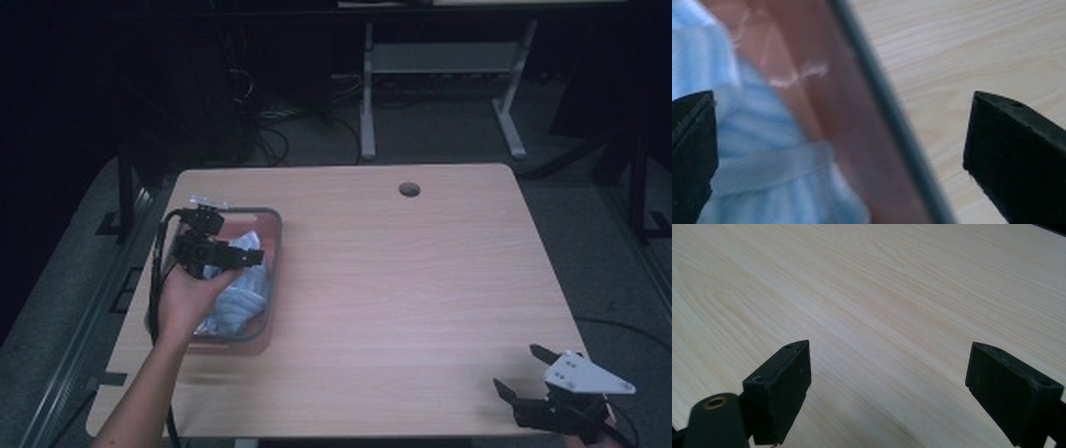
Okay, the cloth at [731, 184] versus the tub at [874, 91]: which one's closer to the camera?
the tub
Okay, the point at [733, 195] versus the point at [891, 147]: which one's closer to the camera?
the point at [891, 147]
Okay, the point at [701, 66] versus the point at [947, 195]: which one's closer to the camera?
the point at [701, 66]
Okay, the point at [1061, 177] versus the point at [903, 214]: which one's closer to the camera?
the point at [1061, 177]
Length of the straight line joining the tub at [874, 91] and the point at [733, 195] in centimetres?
9.5 centimeters
